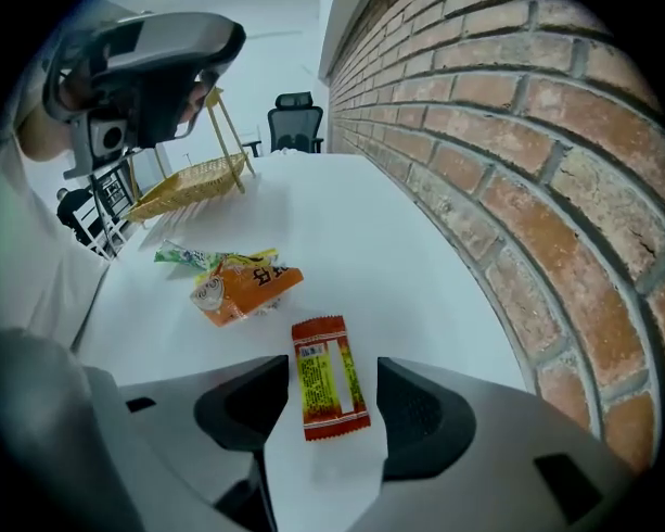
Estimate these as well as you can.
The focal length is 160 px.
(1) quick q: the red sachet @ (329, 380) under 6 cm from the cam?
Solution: No.
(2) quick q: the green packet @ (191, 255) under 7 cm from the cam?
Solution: No.
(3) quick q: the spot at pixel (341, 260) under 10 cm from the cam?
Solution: No.
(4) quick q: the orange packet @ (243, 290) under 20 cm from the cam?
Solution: Yes.
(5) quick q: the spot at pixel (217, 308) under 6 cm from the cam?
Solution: No.
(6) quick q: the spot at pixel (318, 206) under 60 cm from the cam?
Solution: Yes.
